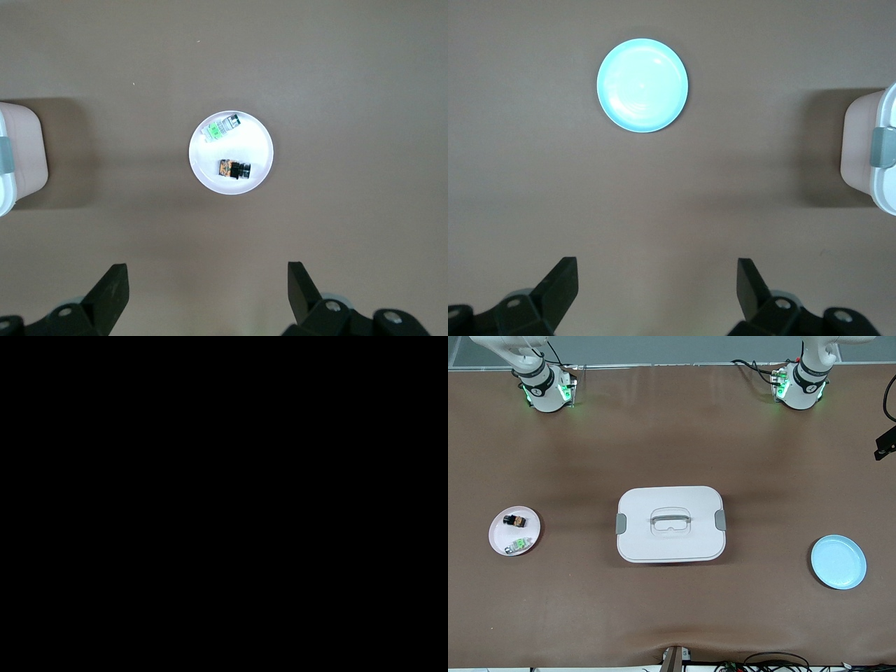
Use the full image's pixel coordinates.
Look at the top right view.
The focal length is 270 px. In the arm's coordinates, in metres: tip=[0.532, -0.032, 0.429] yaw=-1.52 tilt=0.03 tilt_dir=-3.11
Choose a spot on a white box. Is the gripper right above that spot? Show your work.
White box: at (875, 151)
Going straight down, the gripper lands at: (669, 175)
Offset right in the image ≈ 0.339 m
Offset up in the image ≈ 0.053 m
Image right, in the arm's axes = (cos(yaw), sin(yaw)) = (cos(-1.52), sin(-1.52)) = (0.051, -0.999)
Image up, in the arm's axes = (-sin(yaw), cos(yaw)) = (0.999, 0.051)
Move = offset right · image right + offset up · image up = 0.339 · (0.051, -0.999) + 0.053 · (0.999, 0.051) = (0.070, -0.336) m
Target = tip + move = (0.532, -0.032) + (0.070, -0.336) = (0.602, -0.368) m
Distance to move = √(0.070² + (-0.336)²) = 0.343 m
Lined up (within 0.02 m)? 0.343 ≥ 0.02, so no
